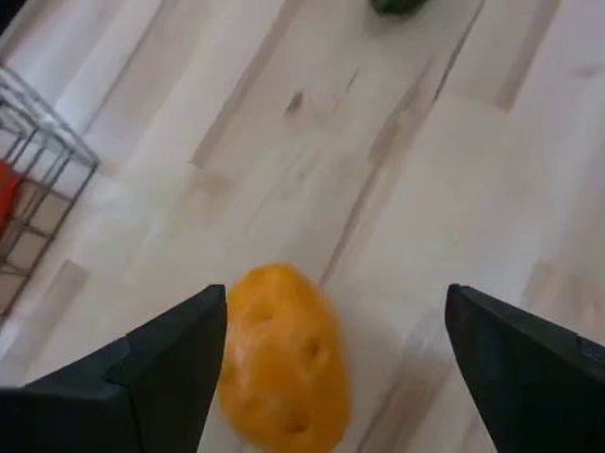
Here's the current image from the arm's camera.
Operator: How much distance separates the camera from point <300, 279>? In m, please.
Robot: 0.20 metres
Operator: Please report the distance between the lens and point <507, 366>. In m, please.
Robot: 0.08 metres
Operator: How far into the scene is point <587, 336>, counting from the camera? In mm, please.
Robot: 207 millimetres
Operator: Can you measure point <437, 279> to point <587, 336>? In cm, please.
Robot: 8 centimetres
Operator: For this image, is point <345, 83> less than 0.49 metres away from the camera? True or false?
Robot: true
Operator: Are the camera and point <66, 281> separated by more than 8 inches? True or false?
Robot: true
